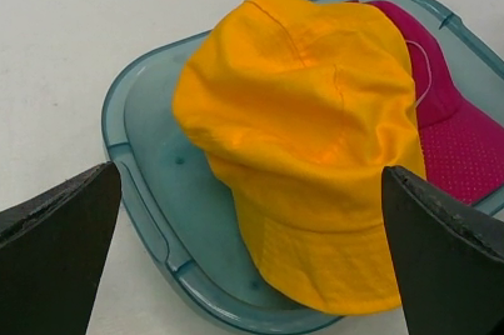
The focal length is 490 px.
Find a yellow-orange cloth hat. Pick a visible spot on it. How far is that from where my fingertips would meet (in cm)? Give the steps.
Where the fingertips would meet: pixel (252, 173), depth ≈ 14.9 cm
Yellow-orange cloth hat: pixel (294, 98), depth ≈ 31.1 cm
Ahead = object depth - fingertip depth = 31.1 - 14.9 = 16.2 cm
Right of the fingertips ≈ 2.1 cm
Down from the fingertips ≈ -2.9 cm
Straight-line distance = √(ahead² + right² + down²) = √(16.2² + 2.1² + (-2.9)²) = 16.6 cm
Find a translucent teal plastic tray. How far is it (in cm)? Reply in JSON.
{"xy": [180, 210], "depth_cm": 40.9}
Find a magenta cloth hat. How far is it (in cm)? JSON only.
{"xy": [473, 155], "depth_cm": 38.3}
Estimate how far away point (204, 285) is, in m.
0.298
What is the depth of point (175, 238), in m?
0.312
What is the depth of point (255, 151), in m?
0.295
